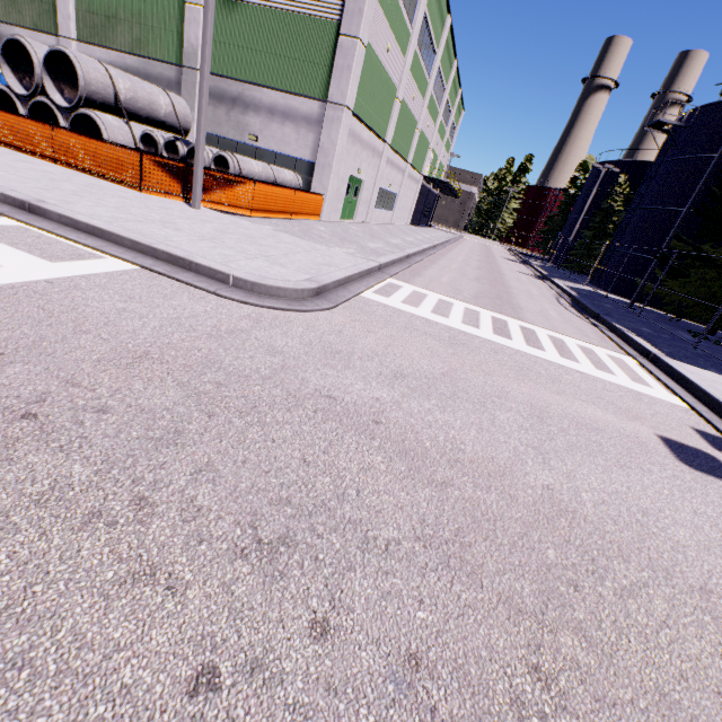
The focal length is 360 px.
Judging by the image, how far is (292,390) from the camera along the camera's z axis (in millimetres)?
3623

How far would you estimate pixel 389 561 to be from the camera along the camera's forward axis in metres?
2.19

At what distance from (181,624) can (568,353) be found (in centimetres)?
828

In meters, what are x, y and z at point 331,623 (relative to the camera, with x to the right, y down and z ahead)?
(-0.15, 1.31, 1.80)

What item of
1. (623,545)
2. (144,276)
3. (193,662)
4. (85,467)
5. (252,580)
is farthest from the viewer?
(144,276)

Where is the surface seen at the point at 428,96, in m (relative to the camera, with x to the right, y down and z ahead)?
(5.40, -21.27, 29.03)

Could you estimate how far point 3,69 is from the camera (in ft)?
46.1

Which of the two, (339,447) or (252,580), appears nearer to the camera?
(252,580)

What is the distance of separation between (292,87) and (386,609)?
21083 mm

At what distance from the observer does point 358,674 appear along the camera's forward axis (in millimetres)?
1637

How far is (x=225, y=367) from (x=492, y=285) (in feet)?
42.5

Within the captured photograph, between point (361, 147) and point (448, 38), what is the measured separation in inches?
716

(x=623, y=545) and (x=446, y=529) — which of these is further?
(x=623, y=545)

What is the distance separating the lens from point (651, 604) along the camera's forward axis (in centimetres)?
241

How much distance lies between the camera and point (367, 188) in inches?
939

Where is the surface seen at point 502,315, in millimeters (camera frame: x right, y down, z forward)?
(3809, -1229, 9711)

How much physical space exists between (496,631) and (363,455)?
4.73ft

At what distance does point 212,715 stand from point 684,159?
34.0m

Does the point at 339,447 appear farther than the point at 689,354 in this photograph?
No

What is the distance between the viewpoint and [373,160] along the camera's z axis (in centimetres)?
2314

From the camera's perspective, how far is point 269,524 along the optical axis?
2205mm

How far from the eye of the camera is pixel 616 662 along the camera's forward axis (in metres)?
1.99

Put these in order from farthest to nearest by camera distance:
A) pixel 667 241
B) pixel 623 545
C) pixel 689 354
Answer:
1. pixel 667 241
2. pixel 689 354
3. pixel 623 545
